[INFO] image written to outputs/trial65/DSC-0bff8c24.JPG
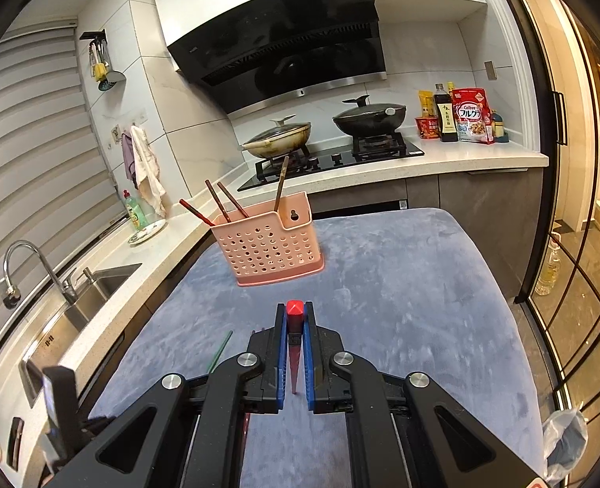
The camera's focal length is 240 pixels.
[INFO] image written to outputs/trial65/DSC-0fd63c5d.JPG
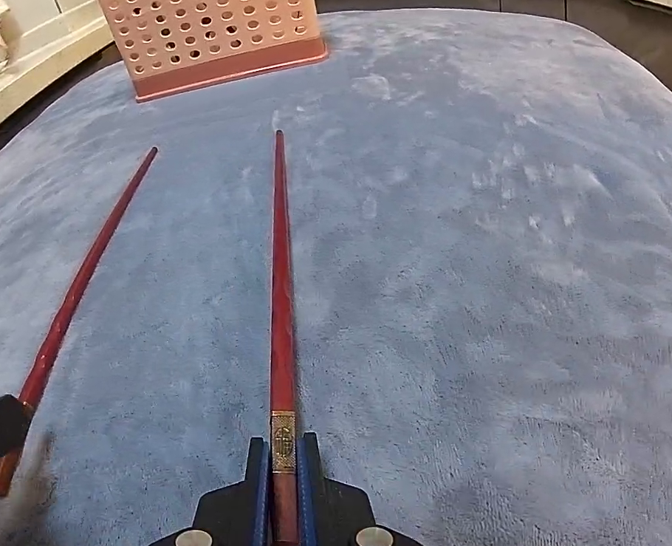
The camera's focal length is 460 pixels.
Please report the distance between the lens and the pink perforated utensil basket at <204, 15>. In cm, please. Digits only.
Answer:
34
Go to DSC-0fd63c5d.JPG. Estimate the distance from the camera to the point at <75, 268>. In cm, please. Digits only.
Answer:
21
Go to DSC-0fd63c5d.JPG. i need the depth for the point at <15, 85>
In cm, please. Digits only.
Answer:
49
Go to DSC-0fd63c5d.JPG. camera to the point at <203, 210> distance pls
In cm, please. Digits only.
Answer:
23
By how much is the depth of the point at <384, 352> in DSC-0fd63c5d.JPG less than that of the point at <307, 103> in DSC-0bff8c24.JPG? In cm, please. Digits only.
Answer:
102
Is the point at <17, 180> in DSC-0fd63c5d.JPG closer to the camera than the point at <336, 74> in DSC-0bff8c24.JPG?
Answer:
yes
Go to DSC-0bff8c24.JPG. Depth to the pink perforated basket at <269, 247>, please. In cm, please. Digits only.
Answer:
45
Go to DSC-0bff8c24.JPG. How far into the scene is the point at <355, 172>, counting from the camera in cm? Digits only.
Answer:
78
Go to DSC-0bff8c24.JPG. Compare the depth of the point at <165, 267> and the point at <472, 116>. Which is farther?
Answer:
point at <472, 116>
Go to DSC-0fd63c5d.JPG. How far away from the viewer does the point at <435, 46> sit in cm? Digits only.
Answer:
38
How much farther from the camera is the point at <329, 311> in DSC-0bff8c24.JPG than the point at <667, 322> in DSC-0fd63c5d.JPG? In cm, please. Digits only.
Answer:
24
